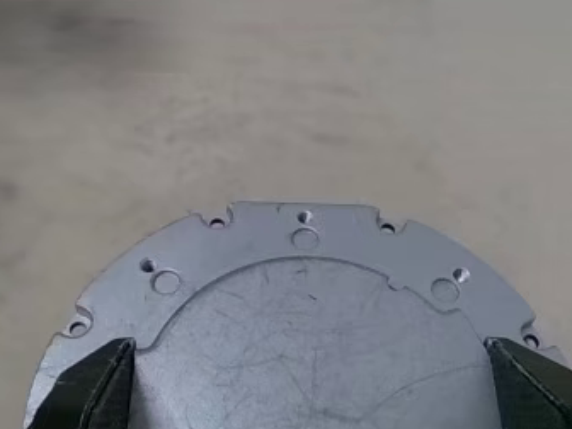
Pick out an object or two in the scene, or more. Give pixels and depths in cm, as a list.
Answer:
- lid [312,417]: 9.5 cm

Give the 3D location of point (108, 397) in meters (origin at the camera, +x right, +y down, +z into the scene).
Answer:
(-0.023, 0.024, 0.085)

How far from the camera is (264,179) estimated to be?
0.180 m

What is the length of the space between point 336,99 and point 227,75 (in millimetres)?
34

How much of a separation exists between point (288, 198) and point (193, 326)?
77 millimetres

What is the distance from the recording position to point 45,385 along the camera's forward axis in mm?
98

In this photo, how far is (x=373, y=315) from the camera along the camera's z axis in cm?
10.7

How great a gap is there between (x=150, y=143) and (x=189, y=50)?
0.041m

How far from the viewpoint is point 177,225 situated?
0.392 ft

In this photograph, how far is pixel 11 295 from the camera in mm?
151

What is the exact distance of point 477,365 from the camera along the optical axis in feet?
0.339

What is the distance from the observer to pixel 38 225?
164mm

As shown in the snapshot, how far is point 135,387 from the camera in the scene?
3.84 inches

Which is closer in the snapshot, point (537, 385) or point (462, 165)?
point (537, 385)

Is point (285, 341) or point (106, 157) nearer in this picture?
point (285, 341)

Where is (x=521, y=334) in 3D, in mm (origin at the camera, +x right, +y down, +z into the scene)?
(38, 19, 110)

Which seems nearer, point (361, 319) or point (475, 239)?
point (361, 319)

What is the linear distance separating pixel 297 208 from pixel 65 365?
0.048 metres
